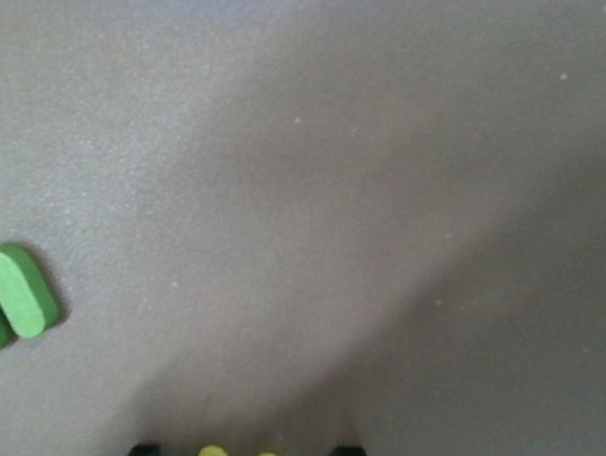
From where this photo was taken, how far away is the point at (41, 234)?
Answer:
The depth is 14.6 cm.
Camera distance of the point at (409, 78)?
Answer:
Maybe 14.0 cm.
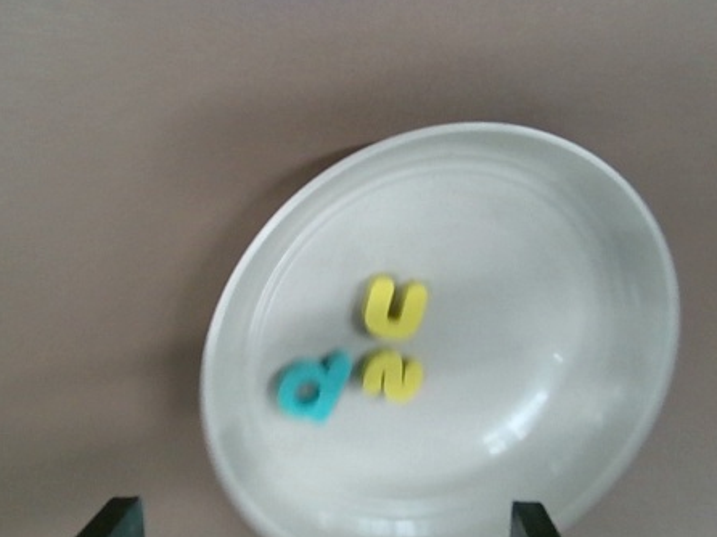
From where this photo was taken, how far away is the point at (282, 344)?
Answer:
The depth is 24.4 cm.
Camera distance of the point at (328, 222)?
Answer:
Maybe 23.1 cm.
